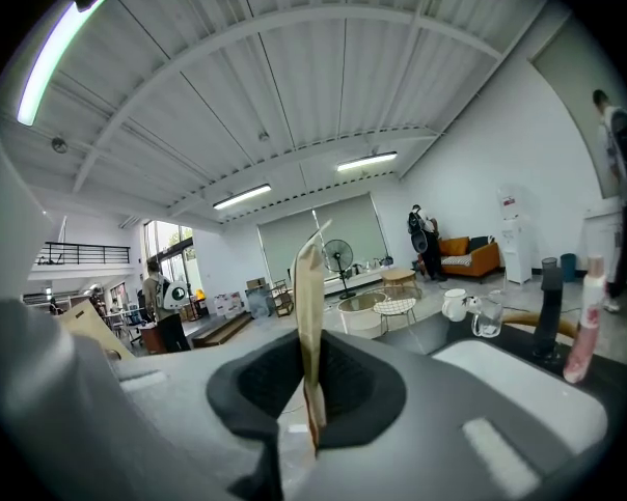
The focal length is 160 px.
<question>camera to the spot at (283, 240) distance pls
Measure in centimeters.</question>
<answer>462.2</answer>
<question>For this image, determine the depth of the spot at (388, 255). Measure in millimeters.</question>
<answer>4353</answer>
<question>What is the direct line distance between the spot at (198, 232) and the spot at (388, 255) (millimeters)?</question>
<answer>6132</answer>
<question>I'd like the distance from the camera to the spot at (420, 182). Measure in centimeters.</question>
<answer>350.4</answer>
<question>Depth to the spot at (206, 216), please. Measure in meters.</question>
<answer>3.708</answer>
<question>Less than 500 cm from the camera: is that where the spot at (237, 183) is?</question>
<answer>yes</answer>
